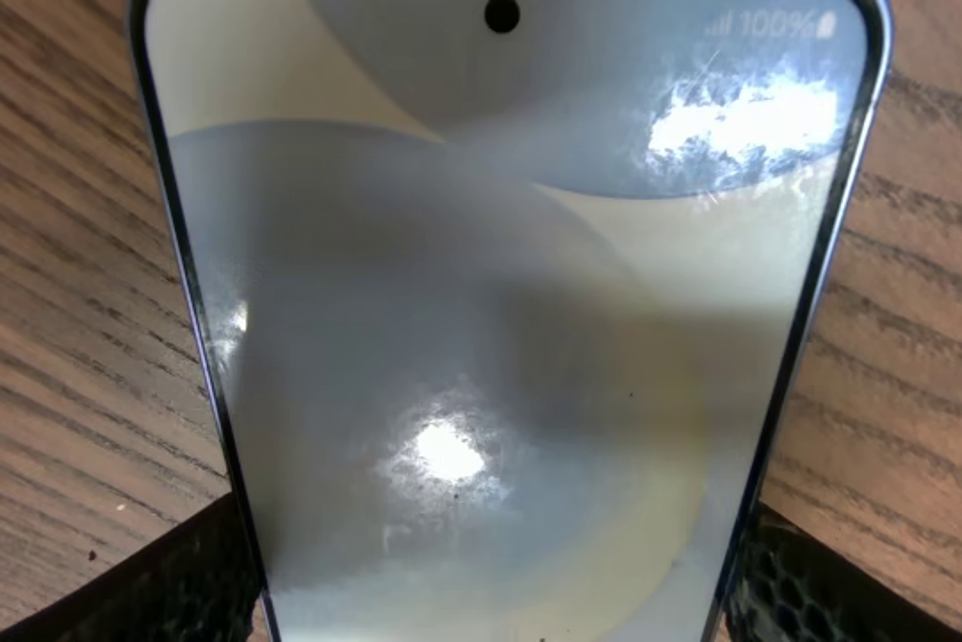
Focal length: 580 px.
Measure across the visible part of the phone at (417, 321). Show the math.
Physical span ~ 7.6 cm
Edges: (193, 321), (807, 321)
Apparent span = 807 - 193 = 614 px
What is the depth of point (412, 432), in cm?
7.9
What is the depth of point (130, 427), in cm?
8.9
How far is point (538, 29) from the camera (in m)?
0.058
